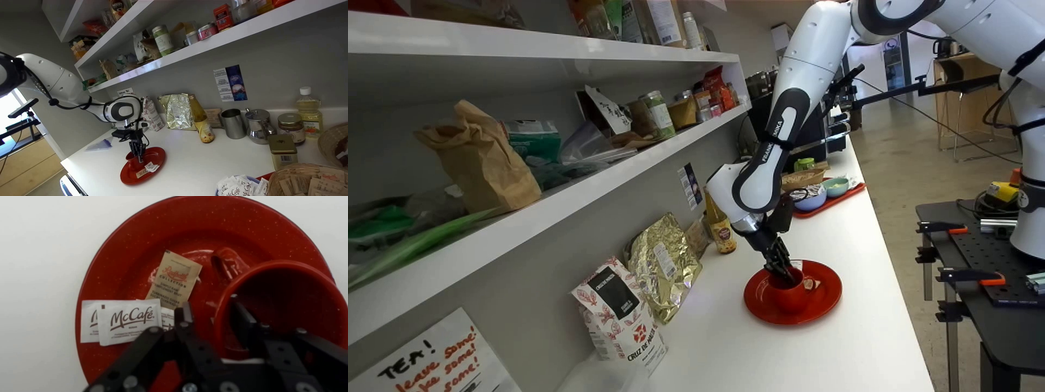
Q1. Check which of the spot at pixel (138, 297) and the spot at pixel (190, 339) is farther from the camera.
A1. the spot at pixel (138, 297)

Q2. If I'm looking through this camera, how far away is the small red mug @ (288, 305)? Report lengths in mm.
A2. approximately 192mm

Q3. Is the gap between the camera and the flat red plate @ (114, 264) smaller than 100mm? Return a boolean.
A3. false

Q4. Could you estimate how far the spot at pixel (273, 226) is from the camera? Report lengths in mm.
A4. approximately 196mm

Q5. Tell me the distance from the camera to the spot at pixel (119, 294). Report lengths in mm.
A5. approximately 207mm

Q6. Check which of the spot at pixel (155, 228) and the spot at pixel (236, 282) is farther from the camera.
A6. the spot at pixel (155, 228)

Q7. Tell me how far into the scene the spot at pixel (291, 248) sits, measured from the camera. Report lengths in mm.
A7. approximately 198mm

